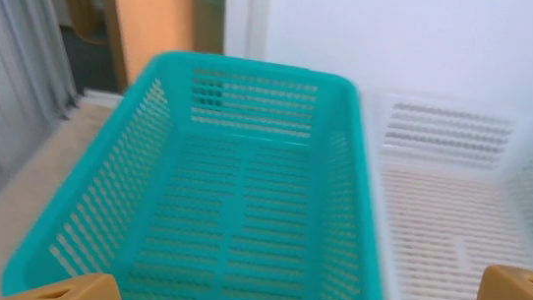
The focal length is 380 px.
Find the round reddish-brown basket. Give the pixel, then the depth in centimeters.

Round reddish-brown basket not visible.

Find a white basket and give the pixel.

x=453, y=238

